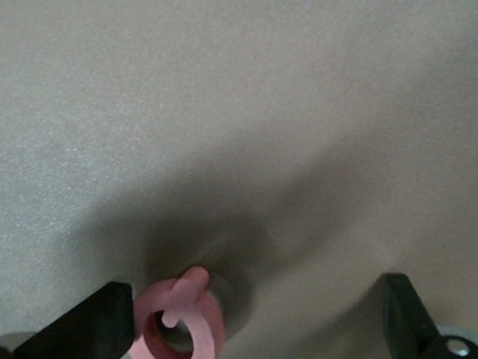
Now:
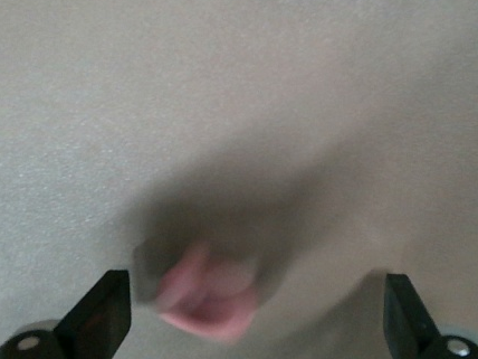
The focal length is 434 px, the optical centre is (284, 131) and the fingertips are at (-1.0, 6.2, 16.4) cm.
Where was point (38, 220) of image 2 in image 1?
out of view
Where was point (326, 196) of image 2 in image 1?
[310, 196]
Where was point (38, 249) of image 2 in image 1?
out of view
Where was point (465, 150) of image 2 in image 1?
[456, 146]
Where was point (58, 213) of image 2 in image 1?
[20, 216]
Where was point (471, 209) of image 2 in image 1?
[466, 210]
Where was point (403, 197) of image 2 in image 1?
[391, 197]
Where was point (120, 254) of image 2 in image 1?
[87, 260]
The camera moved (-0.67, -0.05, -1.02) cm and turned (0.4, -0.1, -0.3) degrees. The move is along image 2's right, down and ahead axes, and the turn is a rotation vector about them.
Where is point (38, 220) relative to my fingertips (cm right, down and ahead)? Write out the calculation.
Same point in image 1: out of view, so can't triangulate
Depth by eye ≈ 14.7 cm
Right of the camera = (x - centre x) · depth / focal length = (38 - 284) · 14.7 / 434 = -8.3 cm
Down from the camera = (y - centre y) · depth / focal length = (220 - 131) · 14.7 / 434 = 3.0 cm
From the fingertips = (right, down, depth) - fingertips = (-8.3, 3.0, 14.7) - (-1.0, 6.2, 16.4) = (-7.3, -3.2, -1.7) cm
Between the fingers? no
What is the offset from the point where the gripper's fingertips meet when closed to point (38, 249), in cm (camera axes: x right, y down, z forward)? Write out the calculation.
Same point in image 1: out of view, so can't triangulate
Depth by eye ≈ 14.9 cm
Right of the camera = (x - centre x) · depth / focal length = (38 - 284) · 14.9 / 434 = -8.4 cm
Down from the camera = (y - centre y) · depth / focal length = (249 - 131) · 14.9 / 434 = 4.1 cm
From the fingertips = (right, down, depth) - fingertips = (-8.4, 4.1, 14.9) - (-1.0, 6.2, 16.4) = (-7.4, -2.1, -1.5) cm
Between the fingers? no
